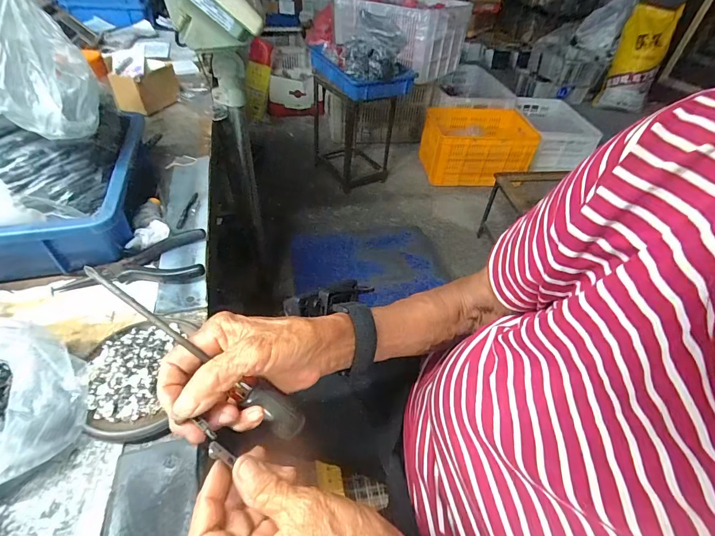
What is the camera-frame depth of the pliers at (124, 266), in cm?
41.5
